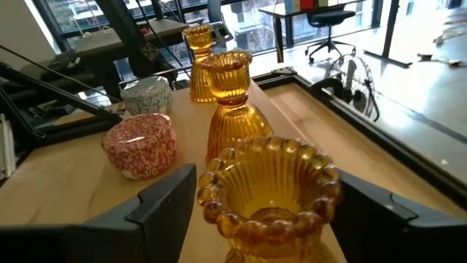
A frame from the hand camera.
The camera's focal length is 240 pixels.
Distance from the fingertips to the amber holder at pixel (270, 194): 0.5 inches.
